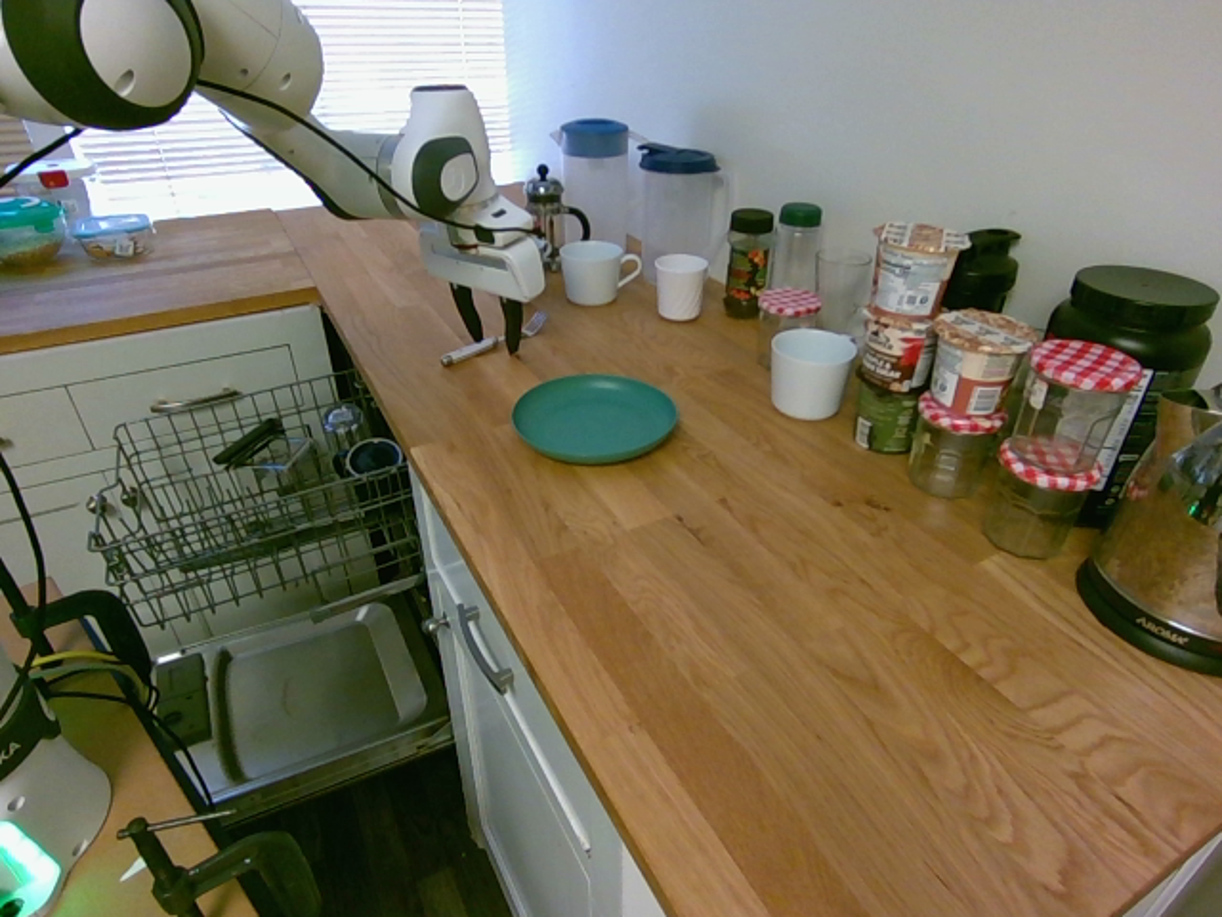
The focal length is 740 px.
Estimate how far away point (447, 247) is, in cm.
99.2
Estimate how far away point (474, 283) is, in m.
0.996
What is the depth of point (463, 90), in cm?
84.1
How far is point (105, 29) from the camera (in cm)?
42.5
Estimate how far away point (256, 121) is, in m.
0.633
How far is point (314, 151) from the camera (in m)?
0.791
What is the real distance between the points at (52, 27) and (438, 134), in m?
0.436
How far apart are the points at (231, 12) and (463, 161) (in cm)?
30.6
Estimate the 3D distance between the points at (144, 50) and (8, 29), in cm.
6.6
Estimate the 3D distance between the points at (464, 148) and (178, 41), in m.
0.393
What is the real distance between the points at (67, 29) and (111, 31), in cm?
2.1
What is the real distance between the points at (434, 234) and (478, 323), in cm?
14.3
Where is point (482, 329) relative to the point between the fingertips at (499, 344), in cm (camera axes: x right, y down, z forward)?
-2.7, -2.5, 1.3
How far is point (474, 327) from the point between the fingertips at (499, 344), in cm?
4.4
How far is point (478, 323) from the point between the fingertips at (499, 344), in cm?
4.4
